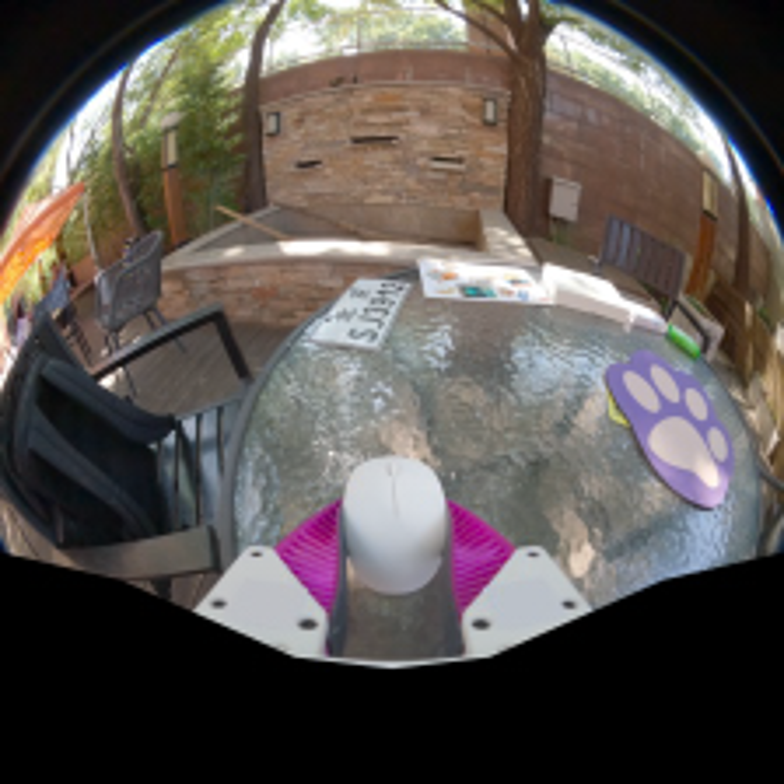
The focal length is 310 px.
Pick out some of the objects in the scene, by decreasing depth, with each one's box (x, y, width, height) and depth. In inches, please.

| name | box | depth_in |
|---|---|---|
| gray electrical box | [550, 178, 31, 42] | 87.4 |
| white printed paper | [420, 259, 133, 45] | 18.4 |
| white box | [542, 262, 88, 64] | 16.3 |
| white printed paper | [312, 280, 98, 70] | 15.2 |

